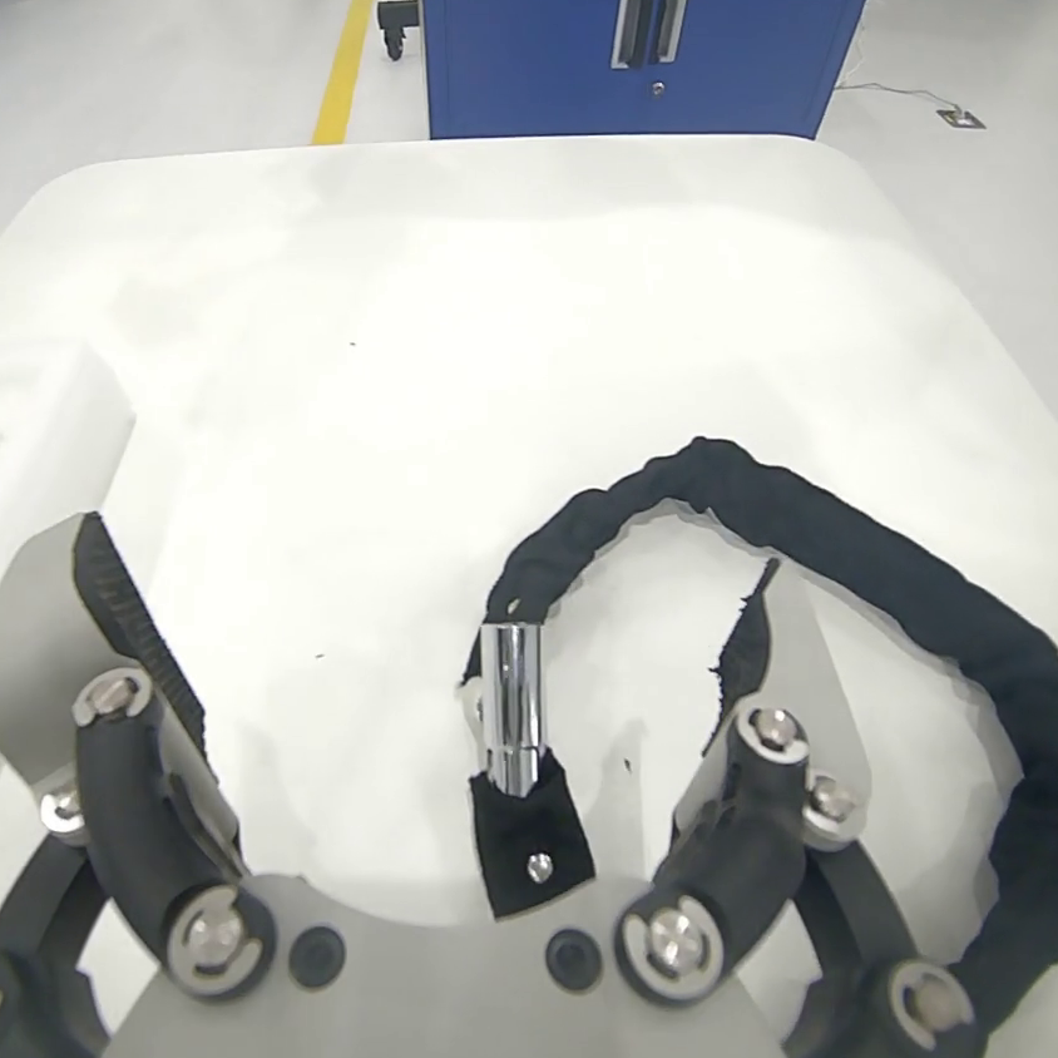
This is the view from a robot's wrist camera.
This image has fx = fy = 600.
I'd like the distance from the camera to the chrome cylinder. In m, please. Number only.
0.172
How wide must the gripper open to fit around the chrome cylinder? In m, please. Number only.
0.017
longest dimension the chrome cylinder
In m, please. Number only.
0.048
